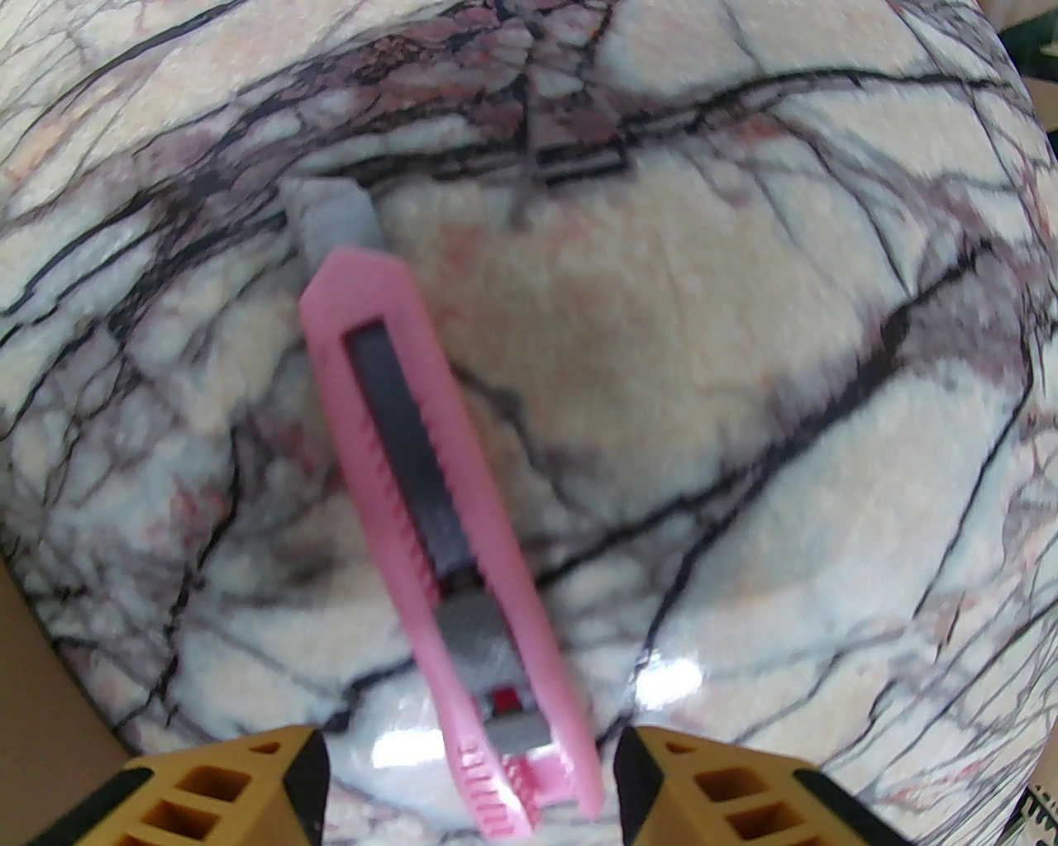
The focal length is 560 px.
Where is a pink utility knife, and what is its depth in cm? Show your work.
Pixel: (519, 744)
Opposite edges: (364, 527), (493, 480)
Size in the image = sqrt((493 - 364)**2 + (527 - 480)**2) = 137 px
Actual size ~ 2.7 cm
Distance from the camera = focal length * actual size / size in the image = 560 * 2.7 / 137 = 11.0 cm
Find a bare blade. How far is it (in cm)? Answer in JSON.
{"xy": [328, 212], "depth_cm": 11.0}
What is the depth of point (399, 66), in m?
0.105
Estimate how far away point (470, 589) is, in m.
0.107
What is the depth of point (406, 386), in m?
0.105
